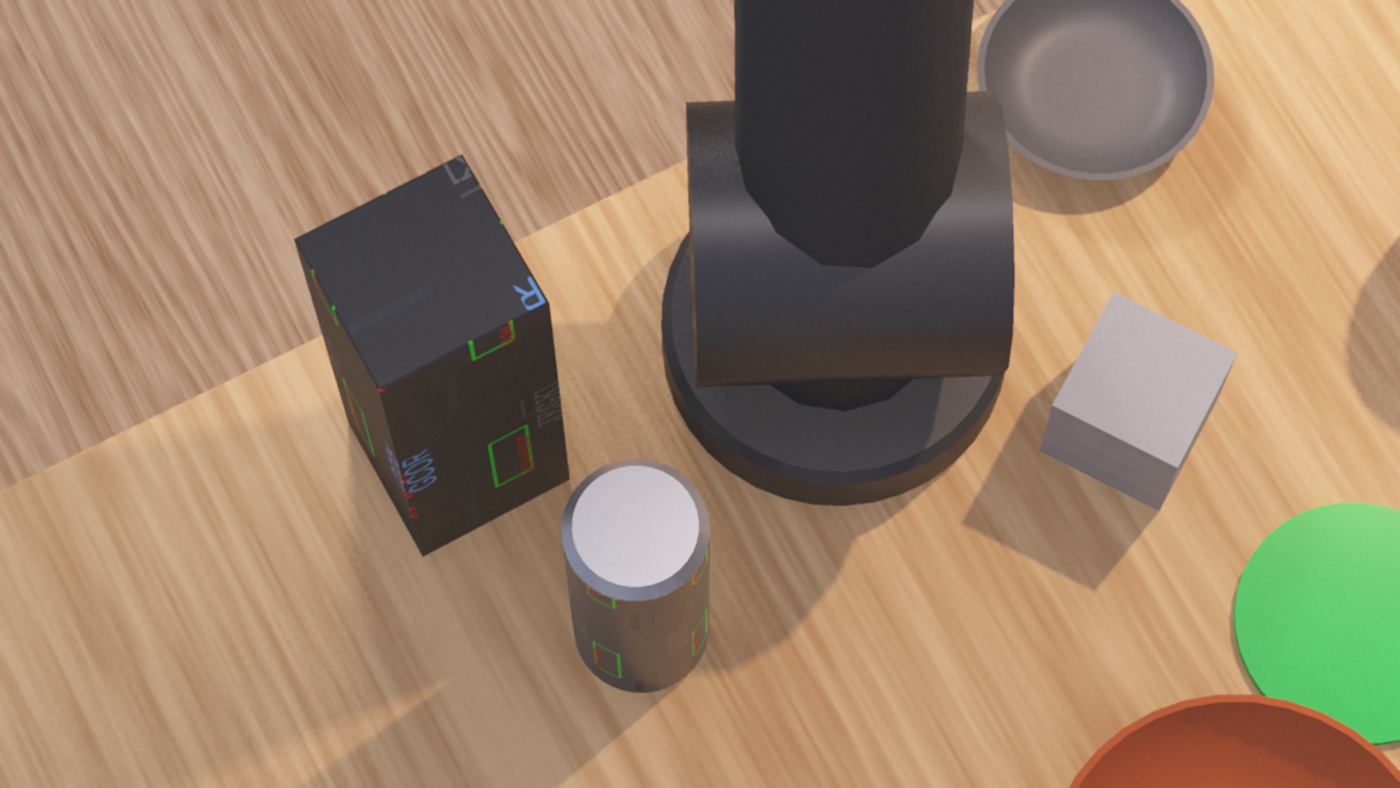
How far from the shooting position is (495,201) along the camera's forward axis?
6.959ft

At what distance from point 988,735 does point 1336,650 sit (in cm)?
14.0

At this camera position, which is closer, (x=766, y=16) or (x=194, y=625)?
(x=766, y=16)

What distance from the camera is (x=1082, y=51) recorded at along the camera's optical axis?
1.39 metres

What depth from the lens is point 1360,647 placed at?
130.5 cm

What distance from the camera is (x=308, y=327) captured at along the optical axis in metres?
2.09

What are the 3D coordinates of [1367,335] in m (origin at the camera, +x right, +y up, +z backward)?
(0.270, 0.024, -1.354)

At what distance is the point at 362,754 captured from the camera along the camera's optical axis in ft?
4.25

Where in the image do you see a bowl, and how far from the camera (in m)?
(1097, 82), 1.389 m

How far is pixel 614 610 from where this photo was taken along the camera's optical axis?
3.923 feet

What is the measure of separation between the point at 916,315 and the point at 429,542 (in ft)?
0.75

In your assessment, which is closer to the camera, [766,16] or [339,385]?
[766,16]

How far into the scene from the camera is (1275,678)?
1.30 metres

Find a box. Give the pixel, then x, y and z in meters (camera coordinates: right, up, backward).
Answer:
[440,352], at (-0.089, 0.014, -1.146)

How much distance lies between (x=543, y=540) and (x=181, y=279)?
0.83m

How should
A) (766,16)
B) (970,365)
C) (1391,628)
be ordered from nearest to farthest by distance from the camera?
1. (766,16)
2. (970,365)
3. (1391,628)

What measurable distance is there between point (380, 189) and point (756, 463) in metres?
0.87

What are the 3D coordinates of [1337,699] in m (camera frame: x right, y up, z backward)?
(0.248, -0.119, -1.298)

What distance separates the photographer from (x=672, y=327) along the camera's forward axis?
4.324 feet
